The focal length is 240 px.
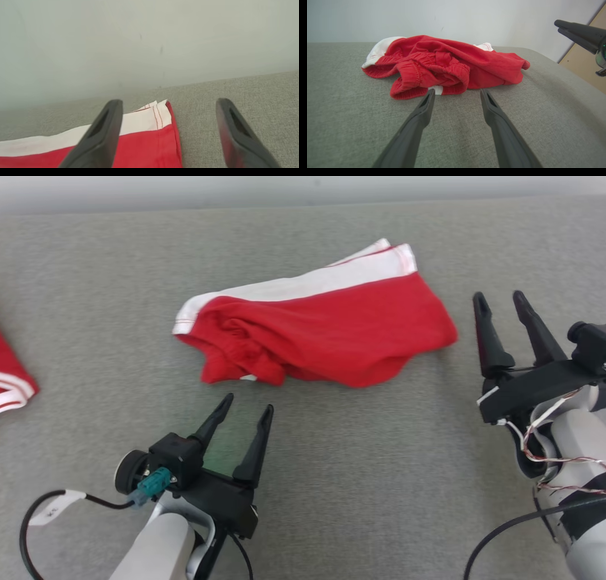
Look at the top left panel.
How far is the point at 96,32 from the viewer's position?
18.38 inches

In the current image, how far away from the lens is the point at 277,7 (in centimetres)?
36.5

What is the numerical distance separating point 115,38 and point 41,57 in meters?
0.178

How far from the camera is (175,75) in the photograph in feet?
1.595

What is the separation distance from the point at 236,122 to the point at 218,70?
38.4cm

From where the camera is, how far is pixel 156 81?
19.84 inches

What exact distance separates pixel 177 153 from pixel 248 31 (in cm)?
29.2

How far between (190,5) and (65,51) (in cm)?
27.2

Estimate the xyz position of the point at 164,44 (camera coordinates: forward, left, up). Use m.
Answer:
(0.450, -0.030, 0.076)

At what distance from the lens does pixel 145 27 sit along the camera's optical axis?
17.34 inches

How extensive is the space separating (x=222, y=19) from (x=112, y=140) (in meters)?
0.363

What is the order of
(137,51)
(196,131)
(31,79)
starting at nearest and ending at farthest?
(196,131) → (137,51) → (31,79)

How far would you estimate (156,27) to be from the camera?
0.435 metres

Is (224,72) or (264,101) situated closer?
(264,101)

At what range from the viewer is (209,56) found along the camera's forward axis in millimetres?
445

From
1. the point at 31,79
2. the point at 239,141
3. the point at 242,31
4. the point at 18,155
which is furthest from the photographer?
the point at 31,79

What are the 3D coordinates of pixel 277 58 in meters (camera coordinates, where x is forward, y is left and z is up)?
(0.415, -0.238, 0.047)

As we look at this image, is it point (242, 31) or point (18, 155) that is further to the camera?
point (242, 31)

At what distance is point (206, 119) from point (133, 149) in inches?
2.96

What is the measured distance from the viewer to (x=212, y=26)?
0.410 metres

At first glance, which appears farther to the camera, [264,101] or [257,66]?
[257,66]

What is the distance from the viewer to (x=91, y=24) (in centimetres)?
45.9

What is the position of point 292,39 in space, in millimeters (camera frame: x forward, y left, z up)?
(389, -252, 79)
